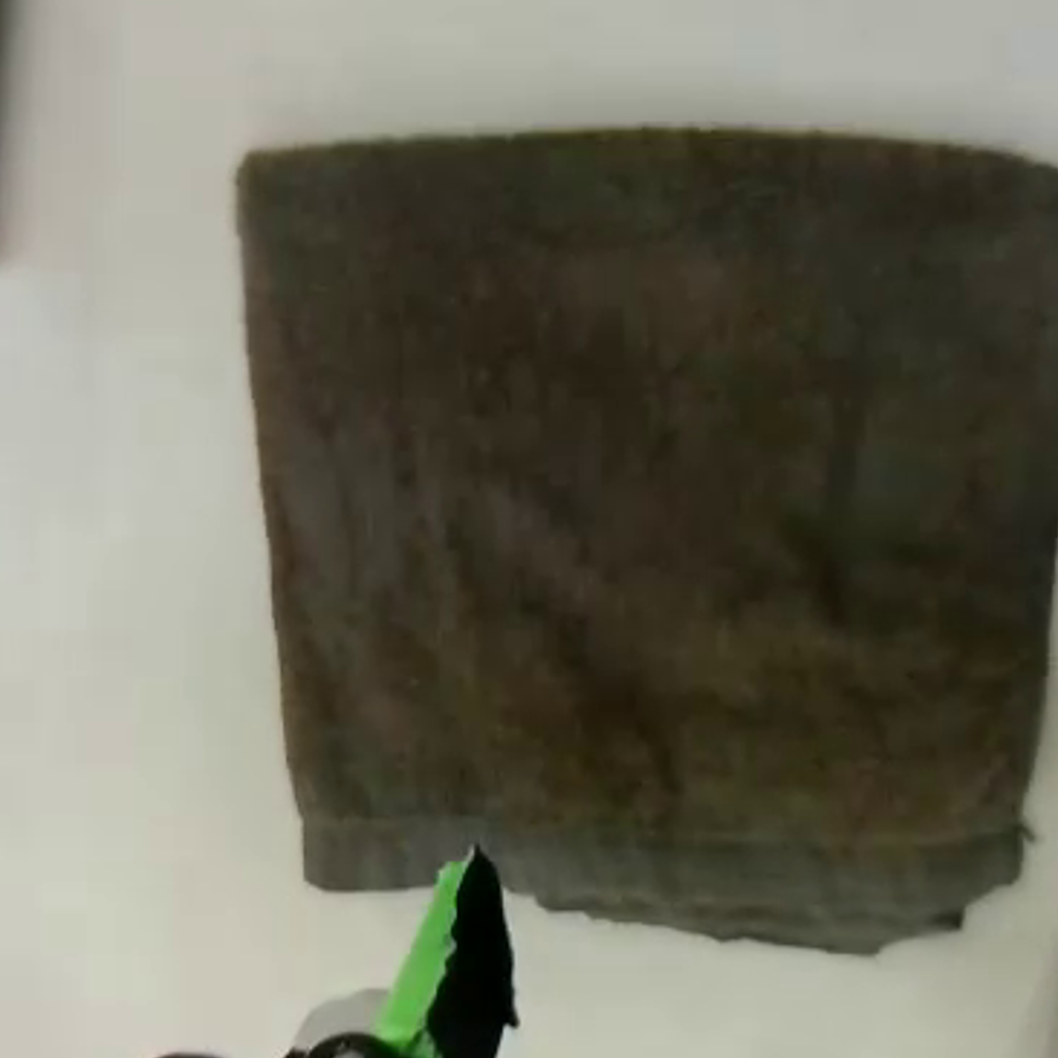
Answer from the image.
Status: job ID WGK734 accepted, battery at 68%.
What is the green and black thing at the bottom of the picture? It looks like the tip of the gripper.
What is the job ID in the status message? WGK734
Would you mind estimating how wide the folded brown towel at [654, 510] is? About 6.4 inches
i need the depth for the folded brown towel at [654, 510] About 7.9 inches
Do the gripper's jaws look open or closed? They look closed.
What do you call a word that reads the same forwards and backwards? A palindrome
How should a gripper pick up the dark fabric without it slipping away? Pinch an edge firmly, then lift slowly.
